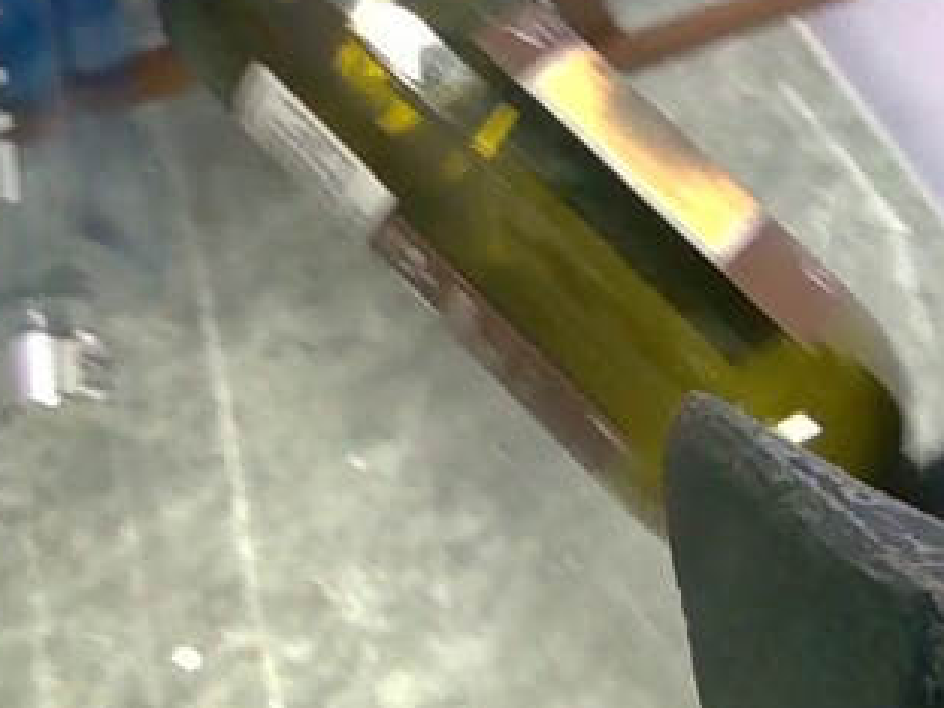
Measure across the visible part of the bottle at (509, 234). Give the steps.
Real span ≈ 6.9 cm
Edges: (436, 309), (645, 99)
Span in the image = √((645 − 436)² + (309 − 99)²) = 296 px
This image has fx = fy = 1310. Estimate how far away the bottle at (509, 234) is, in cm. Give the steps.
Distance from the camera = focal length × real span / span in the image = 1310 × 6.9 / 296 = 30.5 cm
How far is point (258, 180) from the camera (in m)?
0.52
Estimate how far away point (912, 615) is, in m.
0.09
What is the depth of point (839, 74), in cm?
71.8
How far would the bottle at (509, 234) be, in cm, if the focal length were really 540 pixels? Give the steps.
Distance from the camera = focal length × real span / span in the image = 540 × 6.9 / 296 = 12.6 cm
